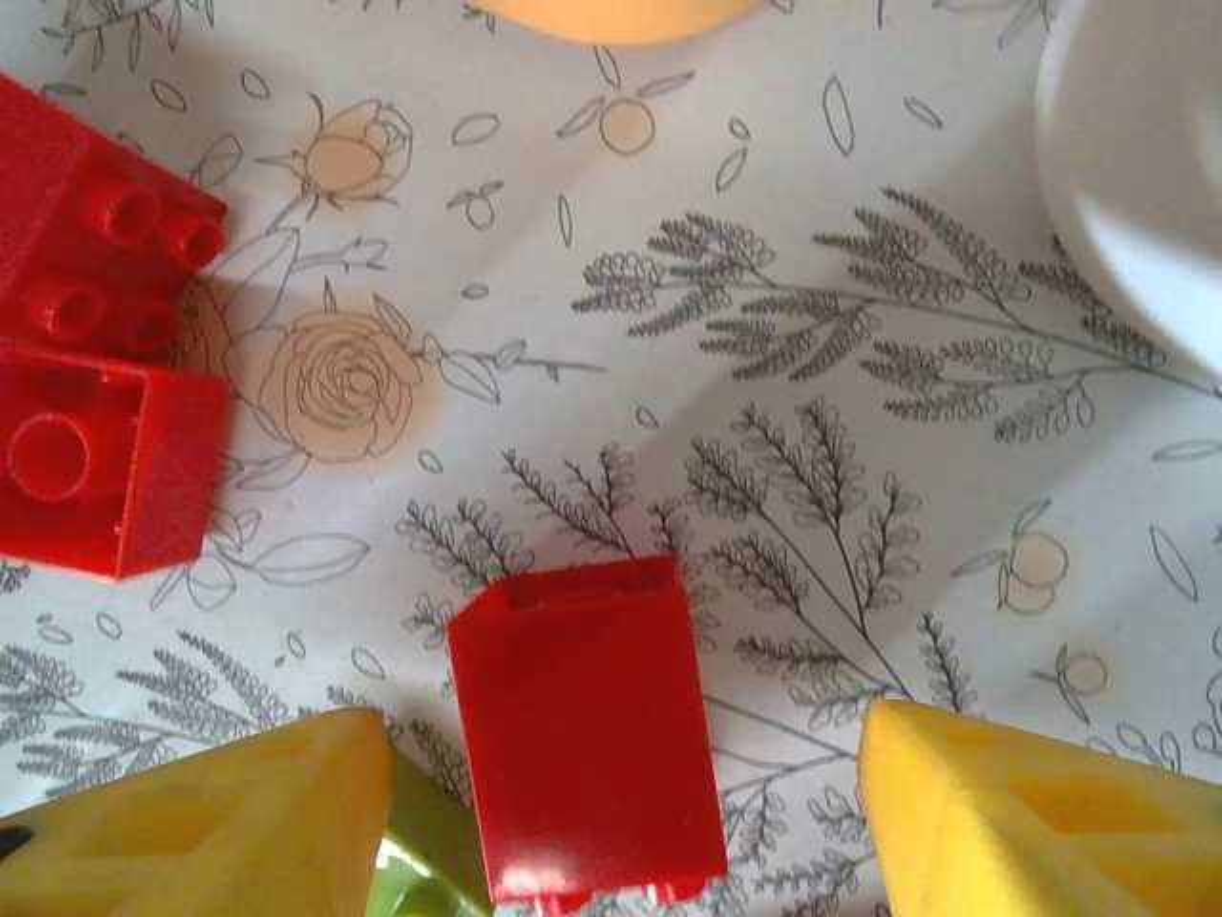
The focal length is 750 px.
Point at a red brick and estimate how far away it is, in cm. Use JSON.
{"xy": [587, 736], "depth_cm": 9.4}
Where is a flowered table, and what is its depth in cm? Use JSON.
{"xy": [804, 381], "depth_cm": 12.4}
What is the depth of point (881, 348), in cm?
12.3
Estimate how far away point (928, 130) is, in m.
0.12
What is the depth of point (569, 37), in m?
0.12
